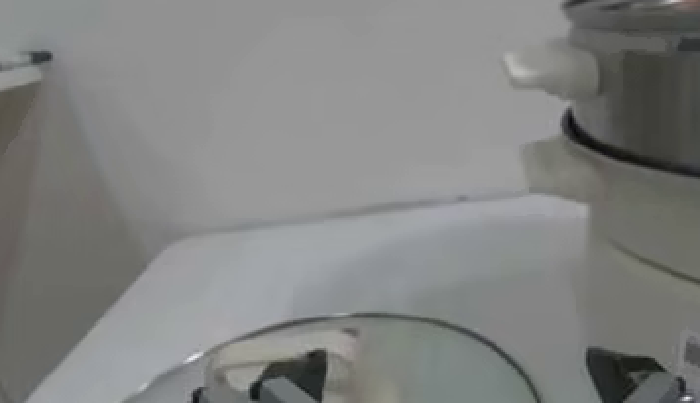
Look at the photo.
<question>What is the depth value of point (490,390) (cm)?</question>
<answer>39.0</answer>
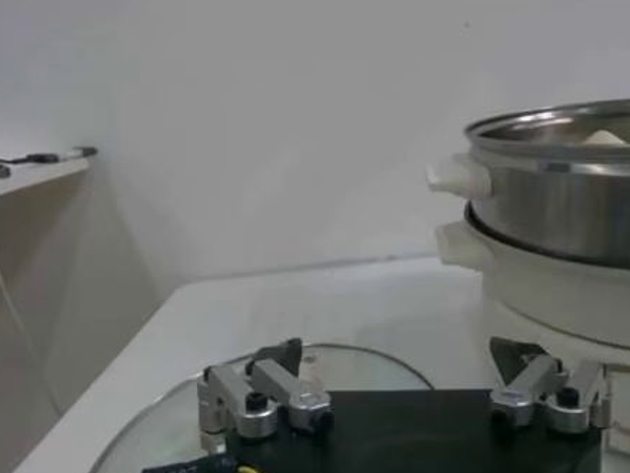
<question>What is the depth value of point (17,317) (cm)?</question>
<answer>79.8</answer>
